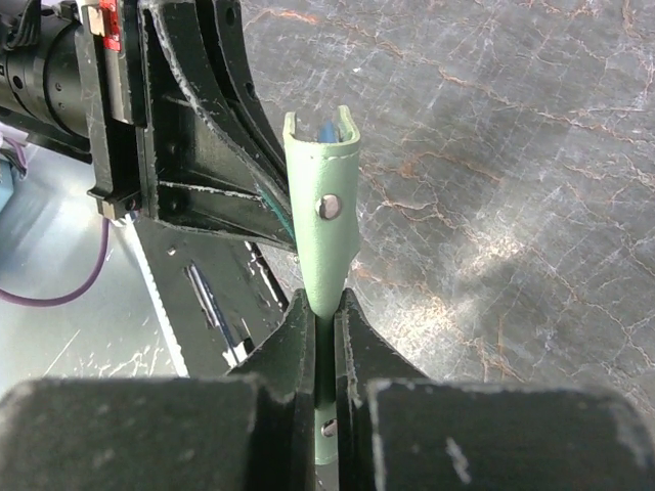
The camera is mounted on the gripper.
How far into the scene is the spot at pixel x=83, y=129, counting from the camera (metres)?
0.206
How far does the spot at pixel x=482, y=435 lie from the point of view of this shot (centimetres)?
3.1
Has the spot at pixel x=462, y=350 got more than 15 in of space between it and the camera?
No.
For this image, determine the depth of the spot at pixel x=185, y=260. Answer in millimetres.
425
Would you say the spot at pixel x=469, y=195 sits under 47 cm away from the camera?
Yes.
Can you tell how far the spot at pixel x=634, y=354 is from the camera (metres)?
0.219
